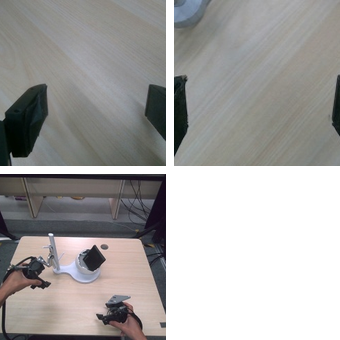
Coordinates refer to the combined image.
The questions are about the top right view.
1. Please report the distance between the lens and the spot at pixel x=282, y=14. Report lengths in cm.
Approx. 24 cm
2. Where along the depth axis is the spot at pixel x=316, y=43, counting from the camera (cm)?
Approx. 24 cm
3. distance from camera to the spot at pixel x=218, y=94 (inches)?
Approx. 9 in
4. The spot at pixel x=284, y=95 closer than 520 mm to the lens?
Yes
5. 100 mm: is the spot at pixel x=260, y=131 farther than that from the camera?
Yes
